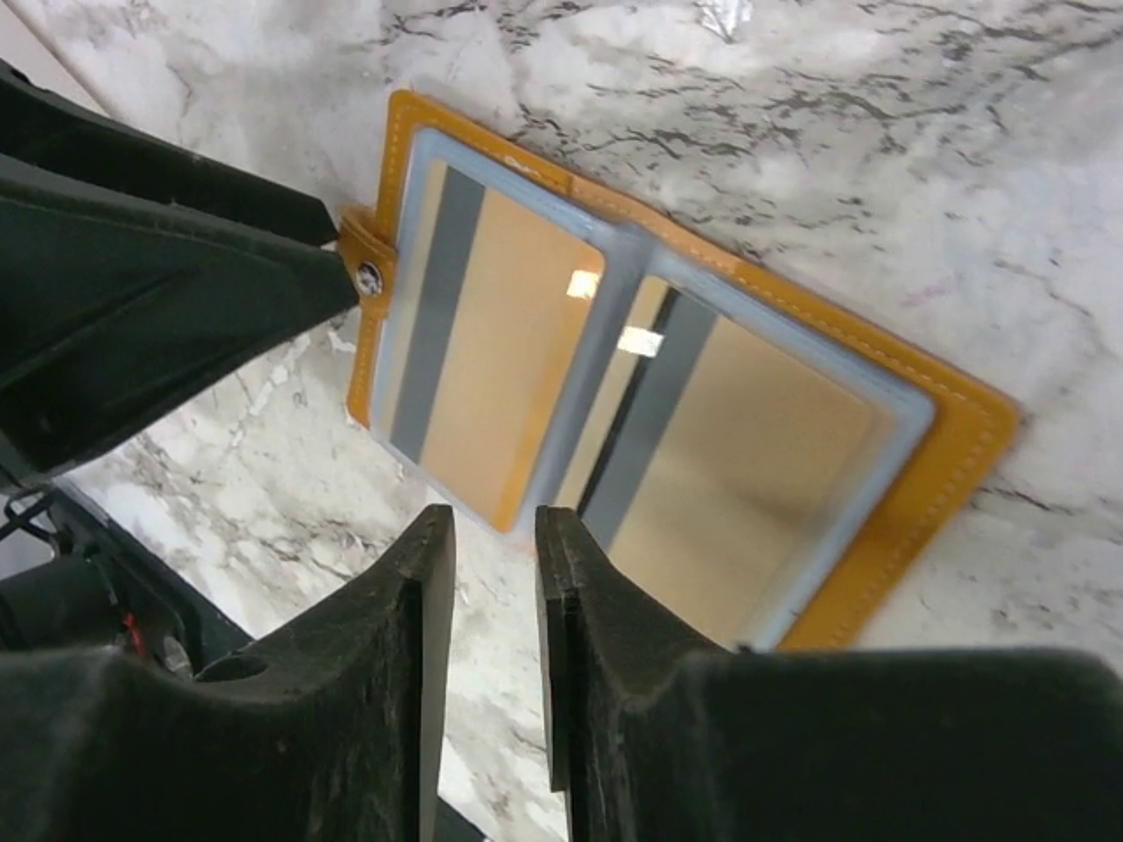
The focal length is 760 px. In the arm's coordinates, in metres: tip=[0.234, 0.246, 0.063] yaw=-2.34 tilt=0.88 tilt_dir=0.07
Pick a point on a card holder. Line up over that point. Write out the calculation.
Card holder: pixel (606, 372)
Going straight down, the gripper lands at: (615, 462)
Error right in the picture ≈ -0.003 m
Error up in the picture ≈ 0.021 m
Picture right, in the arm's axes = (cos(yaw), sin(yaw)) = (cos(-2.34), sin(-2.34)) = (-0.696, -0.718)
Picture up, in the arm's axes = (-sin(yaw), cos(yaw)) = (0.718, -0.696)
Move = error right * picture right + error up * picture up = -0.003 * (-0.696, -0.718) + 0.021 * (0.718, -0.696) = (0.017, -0.012) m
Goal = tip + move = (0.234, 0.246) + (0.017, -0.012) = (0.251, 0.234) m
Distance to move = sqrt(0.017^2 + (-0.012)^2) = 0.021 m
Lined up already (within 0.02 m)? 0.021 >= 0.02, so no
